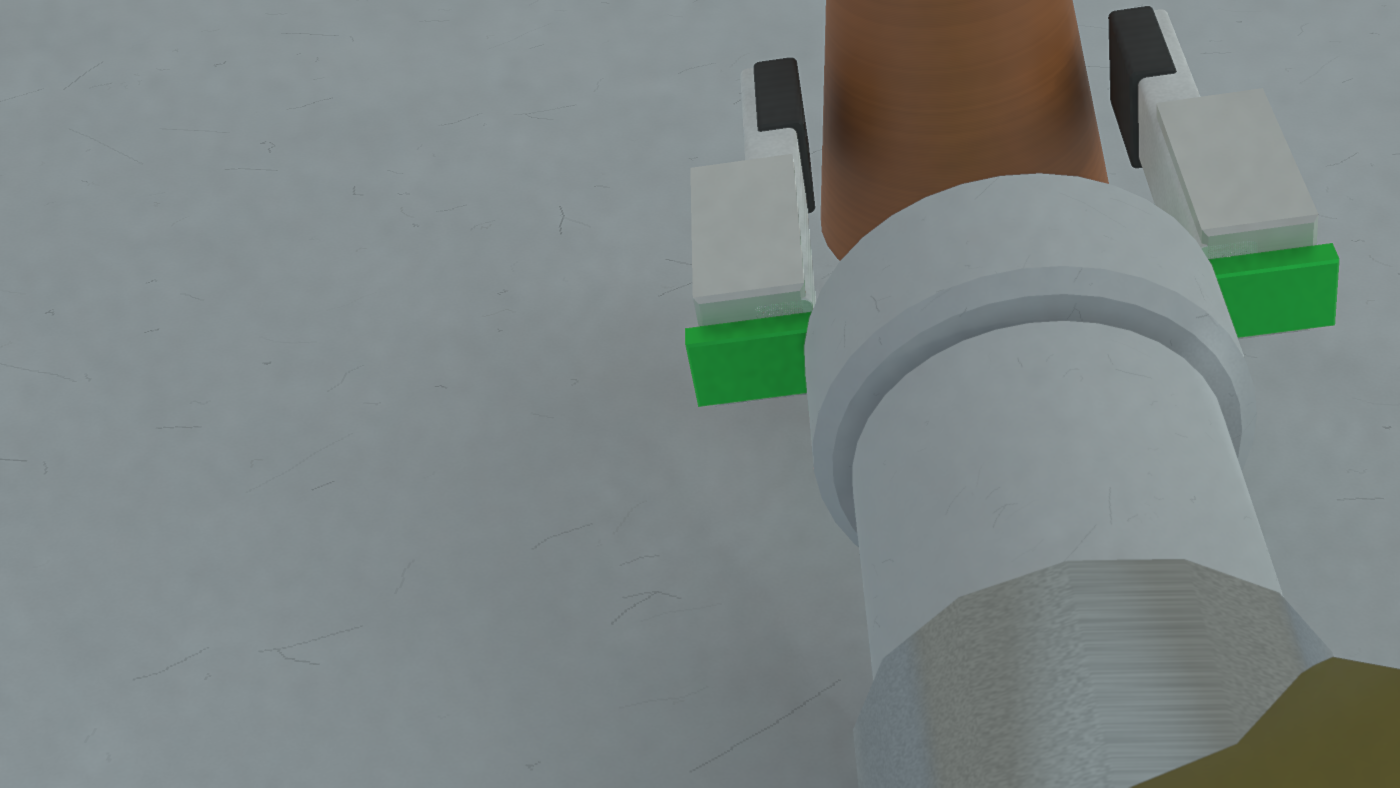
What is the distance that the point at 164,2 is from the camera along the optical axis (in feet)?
2.400

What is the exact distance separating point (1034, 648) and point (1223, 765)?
32mm

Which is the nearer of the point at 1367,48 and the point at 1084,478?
the point at 1084,478

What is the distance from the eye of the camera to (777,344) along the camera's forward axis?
0.370m

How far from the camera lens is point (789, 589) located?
1.382 feet

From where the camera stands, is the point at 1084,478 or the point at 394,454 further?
the point at 394,454

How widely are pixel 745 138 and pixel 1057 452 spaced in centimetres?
14.3

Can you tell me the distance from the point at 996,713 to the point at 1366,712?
0.047 meters

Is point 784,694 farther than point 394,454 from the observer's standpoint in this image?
No

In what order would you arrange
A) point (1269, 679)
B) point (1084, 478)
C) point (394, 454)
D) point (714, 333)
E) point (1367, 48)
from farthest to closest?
1. point (1367, 48)
2. point (394, 454)
3. point (714, 333)
4. point (1084, 478)
5. point (1269, 679)

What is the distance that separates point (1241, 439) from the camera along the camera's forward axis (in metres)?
0.343

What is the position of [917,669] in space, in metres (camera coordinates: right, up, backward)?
(0.031, -0.039, -0.279)

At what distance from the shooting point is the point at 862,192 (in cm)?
44.0

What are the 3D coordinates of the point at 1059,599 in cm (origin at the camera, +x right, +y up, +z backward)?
(5.0, -2.8, -27.0)

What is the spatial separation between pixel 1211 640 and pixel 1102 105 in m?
0.413

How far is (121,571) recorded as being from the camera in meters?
0.426

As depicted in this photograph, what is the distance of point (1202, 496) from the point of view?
0.295 meters

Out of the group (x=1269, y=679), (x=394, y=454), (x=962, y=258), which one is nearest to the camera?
(x=1269, y=679)

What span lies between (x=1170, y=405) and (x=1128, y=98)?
0.407 feet

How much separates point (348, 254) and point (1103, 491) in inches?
12.40

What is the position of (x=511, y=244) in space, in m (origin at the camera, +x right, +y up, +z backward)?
(-0.054, 0.043, -0.561)

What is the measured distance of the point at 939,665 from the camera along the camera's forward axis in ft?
0.901

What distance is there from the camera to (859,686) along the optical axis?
1.292 feet
